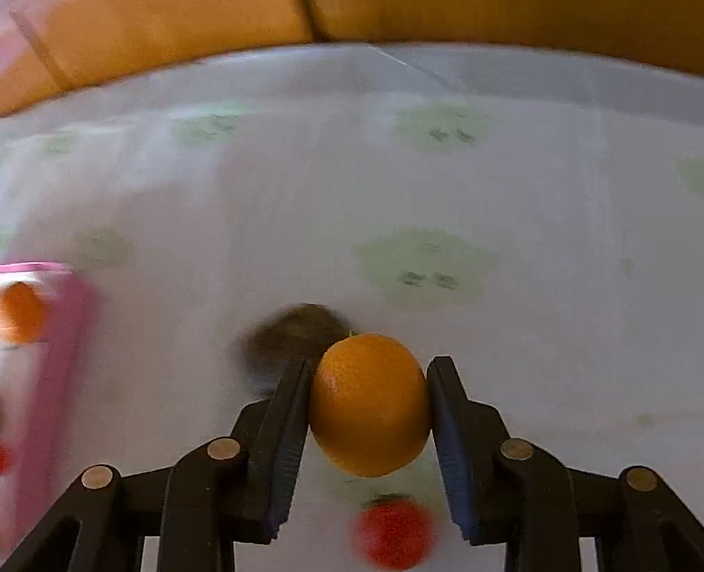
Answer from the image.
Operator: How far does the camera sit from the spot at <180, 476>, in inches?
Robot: 2.8 in.
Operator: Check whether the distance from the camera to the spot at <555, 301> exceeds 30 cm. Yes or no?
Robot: No.
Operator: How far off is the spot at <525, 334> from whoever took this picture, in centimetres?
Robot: 17.1 cm.
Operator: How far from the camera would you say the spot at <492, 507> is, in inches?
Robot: 2.7 in.
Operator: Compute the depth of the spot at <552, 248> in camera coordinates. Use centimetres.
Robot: 18.5 cm.
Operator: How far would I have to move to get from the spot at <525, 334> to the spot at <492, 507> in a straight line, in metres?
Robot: 0.115 m.
